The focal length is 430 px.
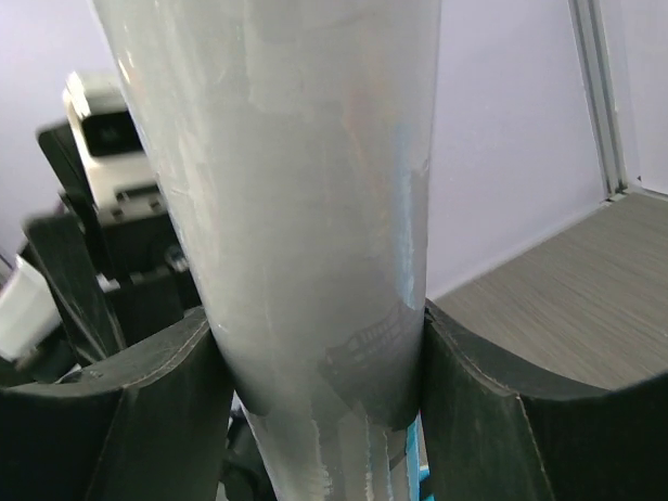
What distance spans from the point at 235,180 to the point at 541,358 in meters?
0.590

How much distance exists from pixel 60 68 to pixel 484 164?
2.250 feet

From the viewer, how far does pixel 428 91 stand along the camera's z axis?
0.076 meters

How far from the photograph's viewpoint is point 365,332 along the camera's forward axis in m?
0.090

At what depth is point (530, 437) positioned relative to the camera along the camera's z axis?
0.060 m

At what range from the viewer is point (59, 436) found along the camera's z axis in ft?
0.168

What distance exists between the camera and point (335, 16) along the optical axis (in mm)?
59

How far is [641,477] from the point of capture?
0.143 feet

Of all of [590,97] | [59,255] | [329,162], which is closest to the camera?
[329,162]

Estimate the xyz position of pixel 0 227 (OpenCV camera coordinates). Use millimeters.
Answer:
(-517, -36, 652)

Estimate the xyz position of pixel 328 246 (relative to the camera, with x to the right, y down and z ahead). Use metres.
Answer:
(-0.001, -0.001, 0.076)

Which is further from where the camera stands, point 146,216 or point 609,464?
point 146,216

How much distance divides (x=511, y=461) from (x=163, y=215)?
228mm

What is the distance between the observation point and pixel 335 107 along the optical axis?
65mm

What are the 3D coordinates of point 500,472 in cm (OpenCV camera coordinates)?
(2.8, 3.7, 7.1)

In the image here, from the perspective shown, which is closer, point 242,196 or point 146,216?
point 242,196

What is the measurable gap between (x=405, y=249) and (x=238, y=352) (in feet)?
0.147

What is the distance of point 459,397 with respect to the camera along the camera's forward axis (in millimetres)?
93

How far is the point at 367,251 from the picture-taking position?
0.080 metres

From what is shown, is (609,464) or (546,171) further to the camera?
(546,171)

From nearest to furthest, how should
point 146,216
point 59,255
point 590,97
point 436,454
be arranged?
point 436,454
point 59,255
point 146,216
point 590,97

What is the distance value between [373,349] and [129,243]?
0.194m
